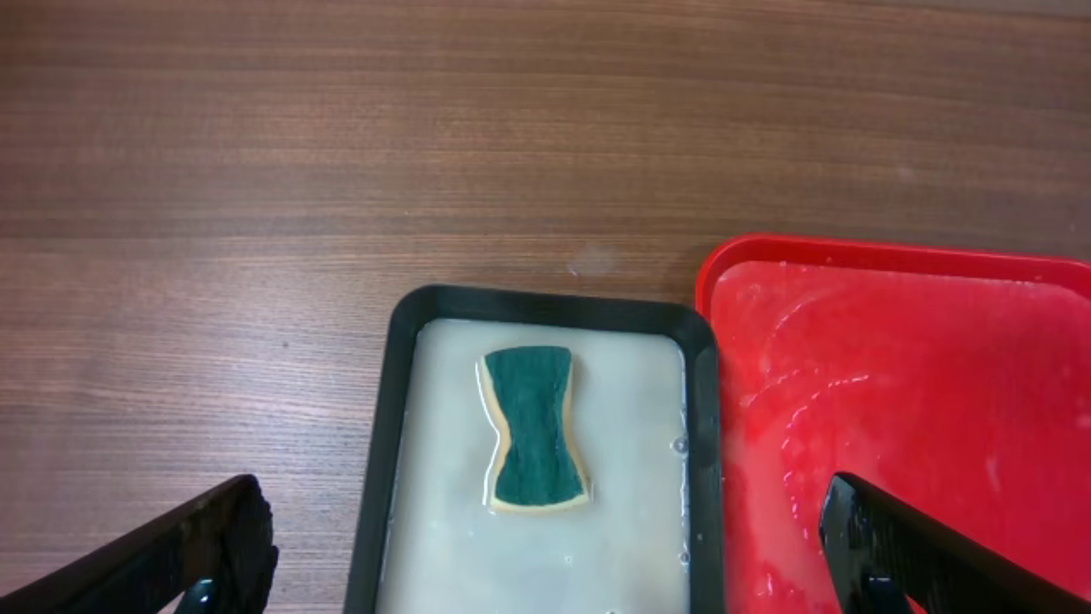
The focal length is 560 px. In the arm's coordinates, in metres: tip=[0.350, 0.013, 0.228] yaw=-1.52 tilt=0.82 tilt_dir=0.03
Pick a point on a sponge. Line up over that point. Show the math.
Sponge: pixel (536, 480)
Going straight down, the gripper lands at: (533, 513)
Offset right in the image ≈ 0.001 m
Offset up in the image ≈ 0.017 m
Image right, in the arm's axes = (cos(yaw), sin(yaw)) = (cos(-1.52), sin(-1.52)) = (0.051, -0.999)
Image up, in the arm's axes = (-sin(yaw), cos(yaw)) = (0.999, 0.051)
Move = offset right × image right + offset up × image up = 0.001 × (0.051, -0.999) + 0.017 × (0.999, 0.051) = (0.017, 0.000) m
New position = tip + move = (0.350, 0.013) + (0.017, 0.000) = (0.367, 0.013) m
Distance to move = √(0.017² + 0.000²) = 0.017 m
Lined up before moving (within 0.02 m)? 0.017 < 0.02, so yes
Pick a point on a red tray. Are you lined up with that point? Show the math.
Red tray: pixel (907, 350)
Going straight down, the gripper lands at: (533, 513)
Offset right in the image ≈ 0.242 m
Offset up in the image ≈ 0.102 m
Image right, in the arm's axes = (cos(yaw), sin(yaw)) = (cos(-1.52), sin(-1.52)) = (0.051, -0.999)
Image up, in the arm's axes = (-sin(yaw), cos(yaw)) = (0.999, 0.051)
Move = offset right × image right + offset up × image up = 0.242 × (0.051, -0.999) + 0.102 × (0.999, 0.051) = (0.114, -0.237) m
New position = tip + move = (0.350, 0.013) + (0.114, -0.237) = (0.464, -0.224) m
Distance to move = √(0.114² + (-0.237)²) = 0.263 m
Lined up (within 0.02 m)? 0.263 ≥ 0.02, so no
